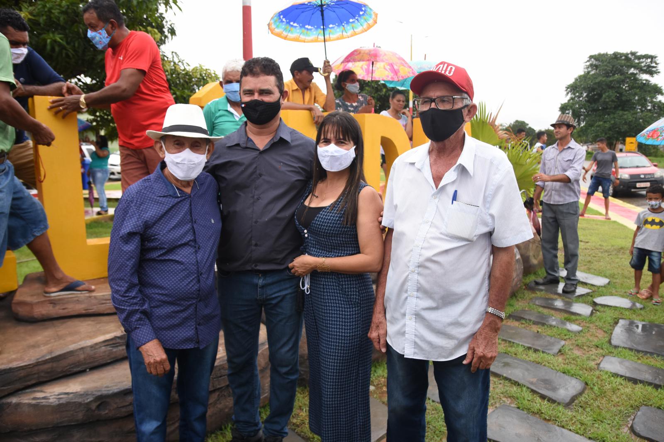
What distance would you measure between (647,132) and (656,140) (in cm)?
33

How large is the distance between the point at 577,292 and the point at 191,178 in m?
5.57

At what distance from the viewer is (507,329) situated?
4.77m

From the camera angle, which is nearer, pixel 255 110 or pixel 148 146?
pixel 255 110

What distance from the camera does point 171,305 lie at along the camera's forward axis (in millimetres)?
2234

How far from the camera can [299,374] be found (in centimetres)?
361

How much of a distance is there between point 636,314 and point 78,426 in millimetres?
5712

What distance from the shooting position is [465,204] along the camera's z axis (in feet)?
6.43

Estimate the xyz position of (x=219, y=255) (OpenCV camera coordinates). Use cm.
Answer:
(-68, 21, 263)

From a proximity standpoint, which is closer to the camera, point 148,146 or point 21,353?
point 21,353

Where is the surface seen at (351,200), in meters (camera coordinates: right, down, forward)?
(0.11, -0.11, 2.39)

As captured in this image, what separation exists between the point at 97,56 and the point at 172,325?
20.8ft

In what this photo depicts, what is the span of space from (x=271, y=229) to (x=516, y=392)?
2.45 m

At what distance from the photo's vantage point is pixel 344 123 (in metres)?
2.44

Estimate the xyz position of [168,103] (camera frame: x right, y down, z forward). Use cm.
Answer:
(-131, -94, 351)

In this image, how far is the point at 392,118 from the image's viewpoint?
474cm

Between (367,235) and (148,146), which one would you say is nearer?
(367,235)

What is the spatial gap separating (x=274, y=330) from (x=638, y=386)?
3094 millimetres

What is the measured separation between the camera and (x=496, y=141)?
671 cm

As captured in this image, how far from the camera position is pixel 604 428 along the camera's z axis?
3029 mm

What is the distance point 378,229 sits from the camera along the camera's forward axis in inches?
93.9

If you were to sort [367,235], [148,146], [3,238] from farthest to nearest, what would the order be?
[148,146], [3,238], [367,235]

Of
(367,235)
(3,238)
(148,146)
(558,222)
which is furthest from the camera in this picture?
(558,222)
